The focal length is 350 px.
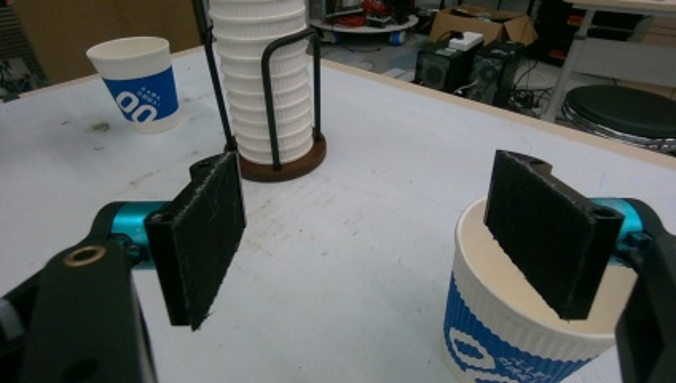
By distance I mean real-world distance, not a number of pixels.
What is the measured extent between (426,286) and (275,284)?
4.13 inches

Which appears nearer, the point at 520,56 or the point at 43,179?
the point at 43,179

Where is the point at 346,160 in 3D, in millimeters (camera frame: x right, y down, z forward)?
(9, -32, 362)

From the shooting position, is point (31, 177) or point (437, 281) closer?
point (437, 281)

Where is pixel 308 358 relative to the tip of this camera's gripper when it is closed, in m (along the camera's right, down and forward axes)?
(-0.026, 0.091, 0.089)

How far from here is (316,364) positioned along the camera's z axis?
0.20 metres

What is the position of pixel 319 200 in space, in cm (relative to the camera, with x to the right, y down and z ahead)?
(-1.6, 0.9, 31.3)

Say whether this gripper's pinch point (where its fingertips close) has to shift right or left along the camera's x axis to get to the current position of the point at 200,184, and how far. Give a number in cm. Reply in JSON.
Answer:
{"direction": "left", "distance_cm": 4.2}

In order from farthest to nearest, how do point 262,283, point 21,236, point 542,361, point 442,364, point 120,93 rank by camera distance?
point 120,93, point 21,236, point 262,283, point 442,364, point 542,361

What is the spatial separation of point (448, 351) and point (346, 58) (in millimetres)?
2645

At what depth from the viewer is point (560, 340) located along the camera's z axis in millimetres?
122

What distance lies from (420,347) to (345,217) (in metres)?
0.12

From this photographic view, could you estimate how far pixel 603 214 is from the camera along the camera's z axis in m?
0.07

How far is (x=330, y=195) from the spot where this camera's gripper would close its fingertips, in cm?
20.6

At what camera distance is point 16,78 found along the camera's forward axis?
1720mm

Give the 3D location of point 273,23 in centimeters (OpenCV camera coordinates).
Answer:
(-4.9, -12.7, 26.2)

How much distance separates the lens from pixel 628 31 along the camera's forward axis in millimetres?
1732

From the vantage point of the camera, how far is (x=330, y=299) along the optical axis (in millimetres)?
232

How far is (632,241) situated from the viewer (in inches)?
2.88

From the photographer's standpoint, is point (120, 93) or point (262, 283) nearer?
point (262, 283)

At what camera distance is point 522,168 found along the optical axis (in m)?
0.09

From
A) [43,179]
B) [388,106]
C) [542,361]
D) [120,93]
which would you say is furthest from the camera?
[388,106]

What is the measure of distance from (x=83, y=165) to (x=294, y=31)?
0.27 m

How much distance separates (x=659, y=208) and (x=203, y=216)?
1.262 feet

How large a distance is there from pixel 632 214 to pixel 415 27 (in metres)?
3.45

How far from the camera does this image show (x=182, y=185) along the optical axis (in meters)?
0.33

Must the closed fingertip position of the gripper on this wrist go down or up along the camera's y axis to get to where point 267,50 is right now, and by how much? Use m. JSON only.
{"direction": "up", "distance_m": 0.113}
